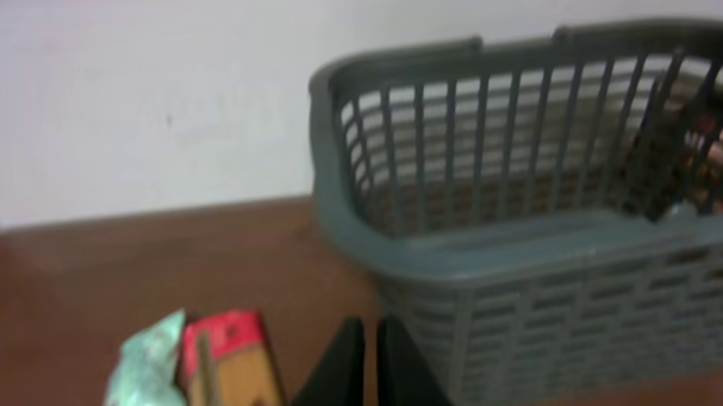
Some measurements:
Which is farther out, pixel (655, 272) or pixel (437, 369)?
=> pixel (437, 369)
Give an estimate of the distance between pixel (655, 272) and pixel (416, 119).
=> 27 centimetres
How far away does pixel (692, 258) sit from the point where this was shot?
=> 22 centimetres
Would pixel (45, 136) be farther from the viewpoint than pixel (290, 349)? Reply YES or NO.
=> YES
